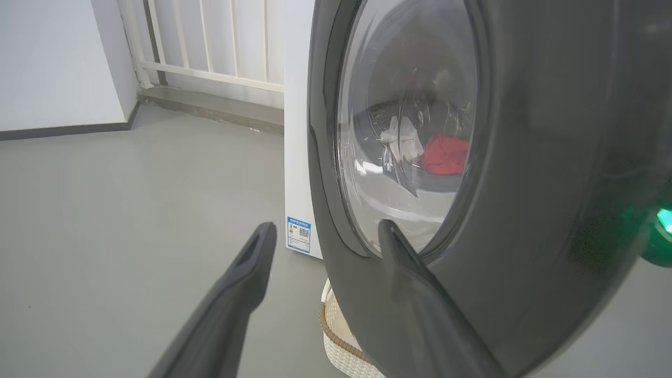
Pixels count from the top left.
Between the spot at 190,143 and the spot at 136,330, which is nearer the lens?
The spot at 136,330.
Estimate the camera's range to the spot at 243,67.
136.5 cm.
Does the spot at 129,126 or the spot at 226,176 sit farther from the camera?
The spot at 129,126.
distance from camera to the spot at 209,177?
104.9 cm.
